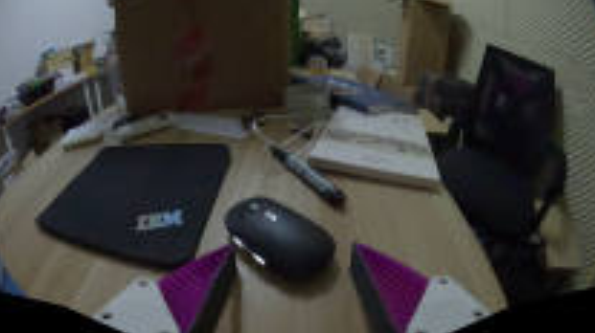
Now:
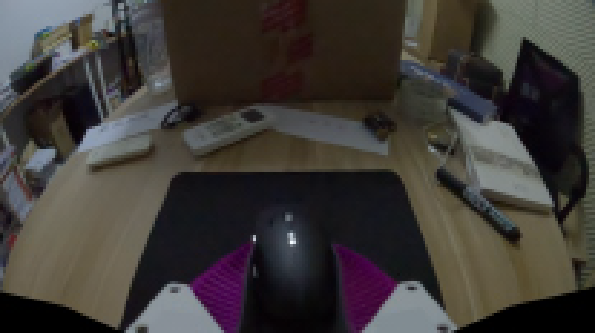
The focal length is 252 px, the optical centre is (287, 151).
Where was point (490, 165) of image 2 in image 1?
[342, 141]
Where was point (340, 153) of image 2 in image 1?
[207, 138]
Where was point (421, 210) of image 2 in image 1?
[236, 170]
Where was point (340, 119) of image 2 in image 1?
[226, 118]
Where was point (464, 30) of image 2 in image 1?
[437, 51]
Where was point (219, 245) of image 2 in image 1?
[103, 177]
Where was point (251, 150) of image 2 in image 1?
[152, 137]
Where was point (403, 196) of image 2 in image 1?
[223, 159]
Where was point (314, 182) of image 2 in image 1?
[171, 150]
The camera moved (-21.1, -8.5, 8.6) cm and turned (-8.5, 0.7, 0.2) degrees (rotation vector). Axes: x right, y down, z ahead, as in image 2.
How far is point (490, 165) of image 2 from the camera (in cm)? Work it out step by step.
In image 1: (342, 141)
Lens distortion: too large to triangulate
Estimated depth ~ 26.3 cm
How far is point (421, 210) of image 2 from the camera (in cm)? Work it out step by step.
In image 1: (236, 170)
Lens distortion: too large to triangulate
Estimated depth ~ 23.4 cm
